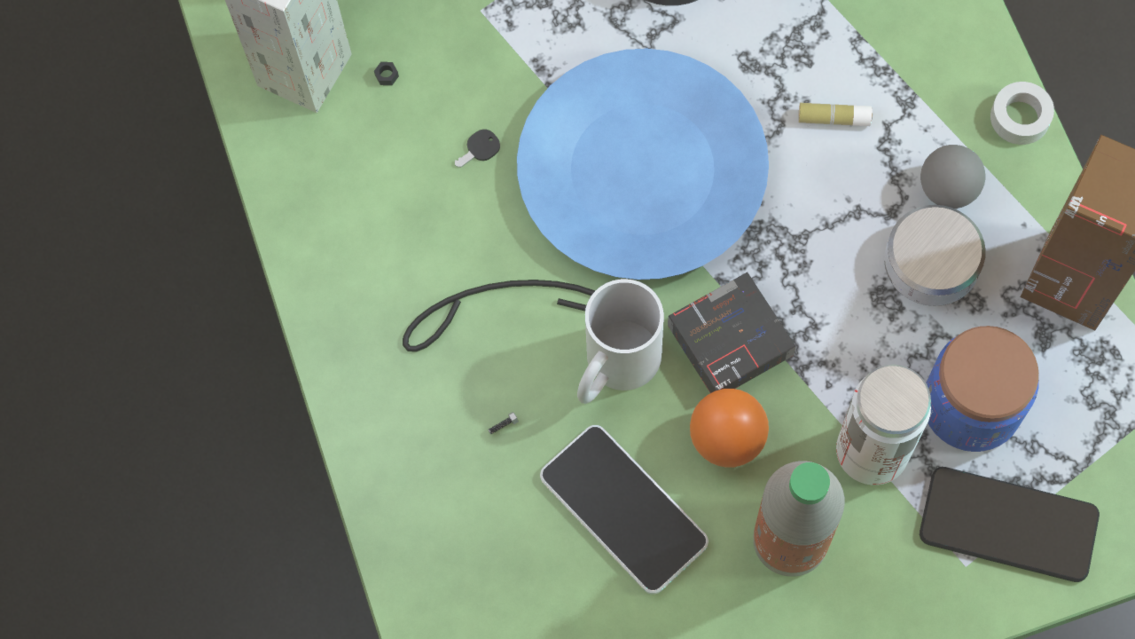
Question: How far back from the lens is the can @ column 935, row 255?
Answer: 1.77 m

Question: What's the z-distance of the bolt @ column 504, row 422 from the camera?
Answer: 1.76 m

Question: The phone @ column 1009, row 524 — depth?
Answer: 1.72 m

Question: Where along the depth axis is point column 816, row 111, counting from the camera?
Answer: 1.84 m

